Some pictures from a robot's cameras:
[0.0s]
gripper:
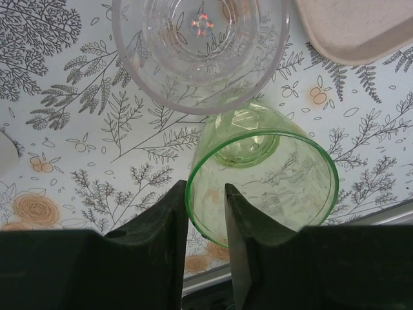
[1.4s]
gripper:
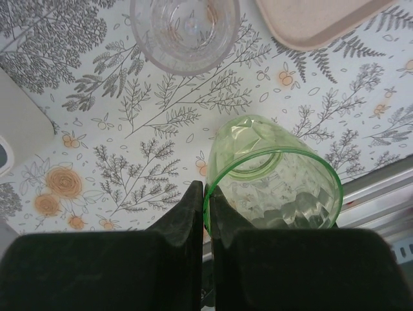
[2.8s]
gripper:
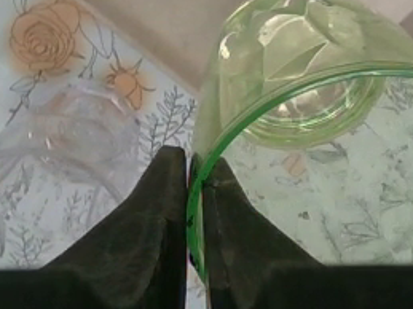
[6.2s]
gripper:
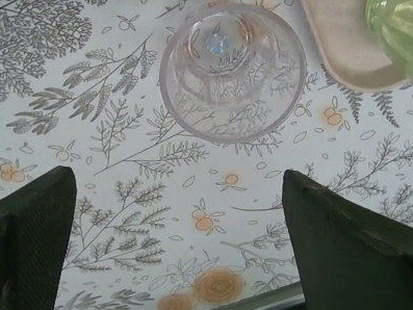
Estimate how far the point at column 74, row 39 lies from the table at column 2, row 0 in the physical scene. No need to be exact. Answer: 0.05 m
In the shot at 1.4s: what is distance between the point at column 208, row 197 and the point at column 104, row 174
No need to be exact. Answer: 0.19 m
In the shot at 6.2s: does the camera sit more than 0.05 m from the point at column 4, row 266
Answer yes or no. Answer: yes
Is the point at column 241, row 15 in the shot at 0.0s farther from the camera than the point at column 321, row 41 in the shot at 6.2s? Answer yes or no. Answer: no
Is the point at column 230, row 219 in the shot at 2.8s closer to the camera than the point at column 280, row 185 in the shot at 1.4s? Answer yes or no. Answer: yes
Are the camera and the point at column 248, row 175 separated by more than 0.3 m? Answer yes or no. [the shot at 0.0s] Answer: no
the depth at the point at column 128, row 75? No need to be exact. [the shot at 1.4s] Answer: 0.23 m
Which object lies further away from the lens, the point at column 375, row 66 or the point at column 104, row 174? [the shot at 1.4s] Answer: the point at column 104, row 174
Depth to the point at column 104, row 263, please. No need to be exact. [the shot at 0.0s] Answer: 0.04 m
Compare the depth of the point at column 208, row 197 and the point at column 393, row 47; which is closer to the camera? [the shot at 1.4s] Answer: the point at column 208, row 197
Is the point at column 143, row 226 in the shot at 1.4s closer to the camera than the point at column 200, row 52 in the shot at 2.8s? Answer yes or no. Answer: no
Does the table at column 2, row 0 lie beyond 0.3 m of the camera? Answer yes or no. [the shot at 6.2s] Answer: no
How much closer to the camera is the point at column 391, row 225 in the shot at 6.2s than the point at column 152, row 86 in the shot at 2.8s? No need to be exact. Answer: 0.16 m
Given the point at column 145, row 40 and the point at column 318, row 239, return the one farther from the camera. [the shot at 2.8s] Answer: the point at column 145, row 40
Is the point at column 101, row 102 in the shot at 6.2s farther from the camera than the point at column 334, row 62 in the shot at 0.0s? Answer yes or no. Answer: yes
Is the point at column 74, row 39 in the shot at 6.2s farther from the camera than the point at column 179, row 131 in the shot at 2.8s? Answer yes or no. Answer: no
